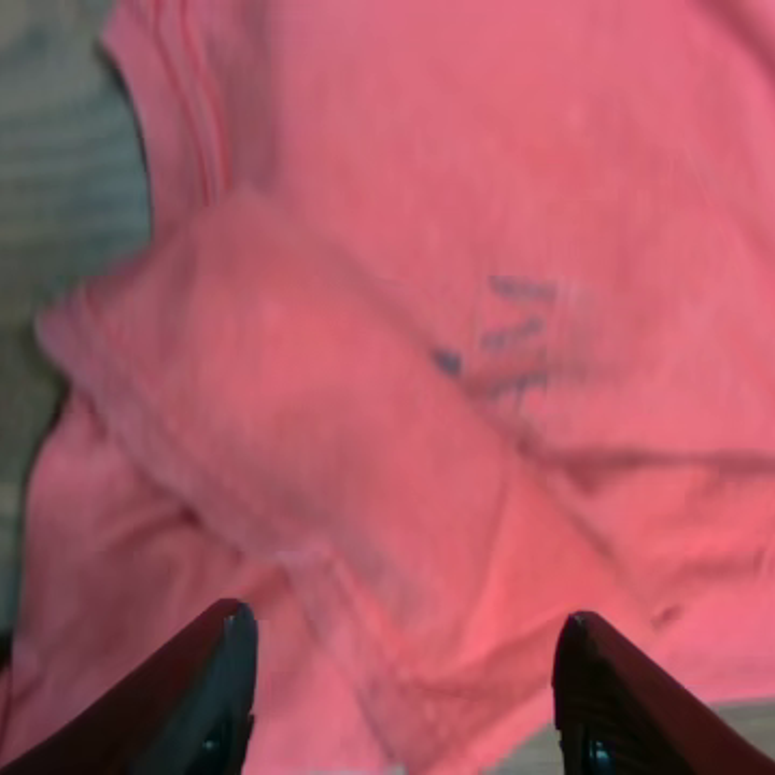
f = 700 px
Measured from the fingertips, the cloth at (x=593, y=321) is 17.5 cm away.
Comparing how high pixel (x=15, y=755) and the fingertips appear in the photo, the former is lower.
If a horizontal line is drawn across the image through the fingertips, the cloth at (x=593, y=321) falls above it.
